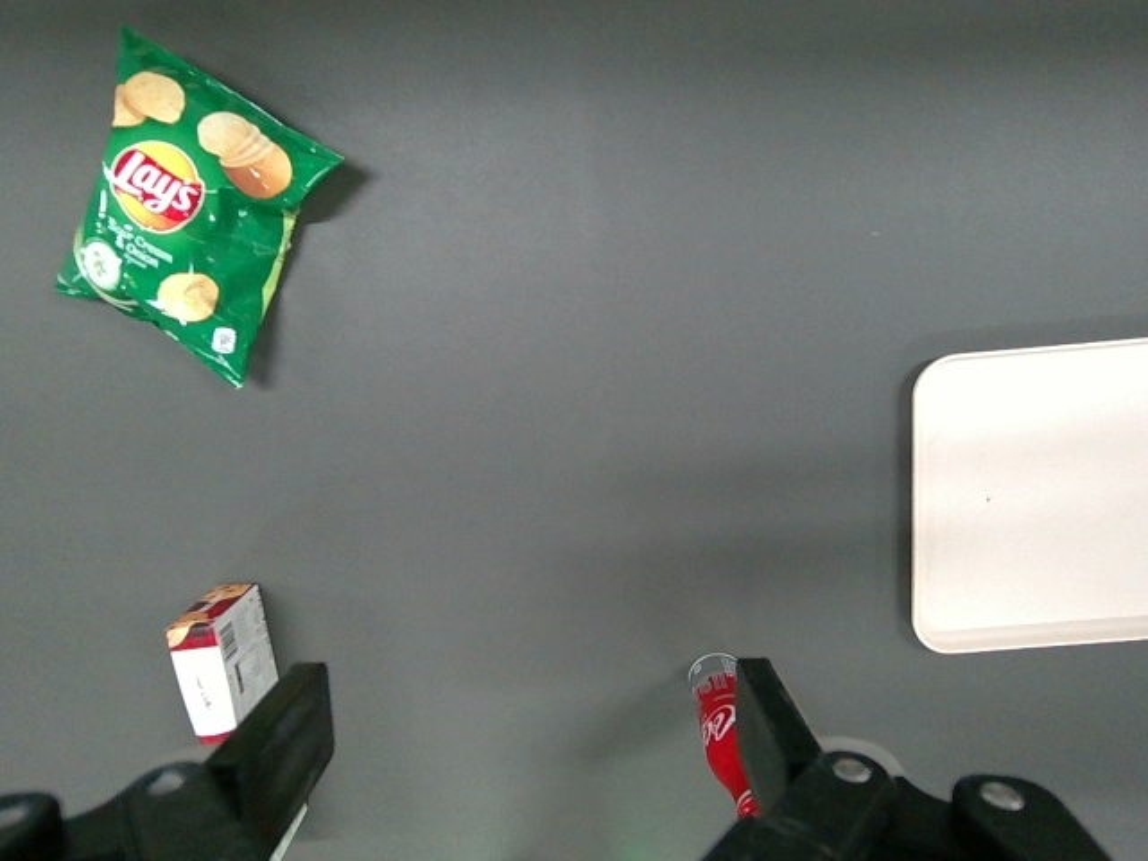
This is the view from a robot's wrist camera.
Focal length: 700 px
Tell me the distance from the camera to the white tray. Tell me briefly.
Its depth is about 59.0 cm.
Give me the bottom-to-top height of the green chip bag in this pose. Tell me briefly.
I'd say 7.4 cm.
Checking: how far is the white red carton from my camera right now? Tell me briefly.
I'd estimate 55.6 cm.
